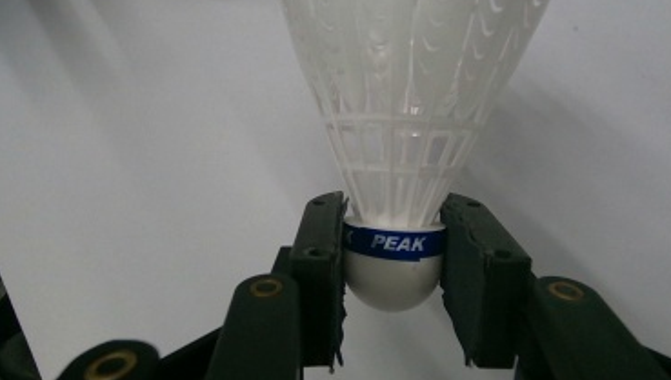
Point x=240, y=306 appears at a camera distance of 6.4 cm.
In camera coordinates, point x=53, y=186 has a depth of 19.7 cm.
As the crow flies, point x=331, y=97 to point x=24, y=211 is 20.1 cm.
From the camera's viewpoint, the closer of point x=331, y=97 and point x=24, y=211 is point x=331, y=97.
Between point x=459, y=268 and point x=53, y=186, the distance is 20.2 cm.
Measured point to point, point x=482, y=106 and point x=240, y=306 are 5.2 cm apart.
